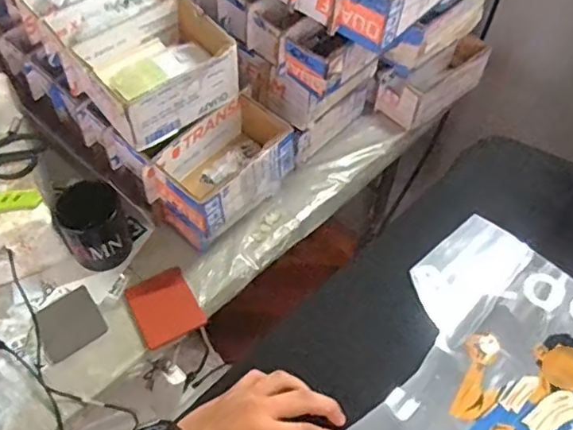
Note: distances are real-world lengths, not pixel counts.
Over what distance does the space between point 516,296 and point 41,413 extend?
0.529 meters

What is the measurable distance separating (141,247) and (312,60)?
1.103 ft

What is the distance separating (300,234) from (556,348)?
0.343 m

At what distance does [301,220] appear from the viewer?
81.4cm

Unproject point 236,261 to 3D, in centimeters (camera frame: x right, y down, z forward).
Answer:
(-6.8, 6.1, 76.9)

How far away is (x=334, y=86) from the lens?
2.344 feet

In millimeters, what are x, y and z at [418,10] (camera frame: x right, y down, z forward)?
(141, -221, 643)

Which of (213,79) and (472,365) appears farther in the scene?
(213,79)

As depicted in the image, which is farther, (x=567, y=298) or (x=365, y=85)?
(x=365, y=85)

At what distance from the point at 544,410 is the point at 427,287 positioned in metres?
0.144

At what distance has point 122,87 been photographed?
0.681 m

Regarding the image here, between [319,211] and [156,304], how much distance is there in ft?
0.877

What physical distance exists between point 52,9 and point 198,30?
0.202 m

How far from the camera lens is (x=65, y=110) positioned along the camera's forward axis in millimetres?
774

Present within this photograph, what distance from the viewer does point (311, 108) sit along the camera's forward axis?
773 mm

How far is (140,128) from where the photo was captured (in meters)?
0.639

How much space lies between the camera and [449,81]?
864 mm

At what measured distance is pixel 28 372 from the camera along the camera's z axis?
68.1 centimetres

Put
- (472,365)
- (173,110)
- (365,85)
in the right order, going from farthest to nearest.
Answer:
(365,85)
(173,110)
(472,365)

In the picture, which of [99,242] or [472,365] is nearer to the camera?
[472,365]

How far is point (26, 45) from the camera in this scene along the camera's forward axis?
77.2cm

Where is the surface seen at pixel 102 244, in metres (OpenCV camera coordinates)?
(-0.236, 0.038, 0.720)

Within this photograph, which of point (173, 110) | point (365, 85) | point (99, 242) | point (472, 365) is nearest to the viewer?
point (472, 365)
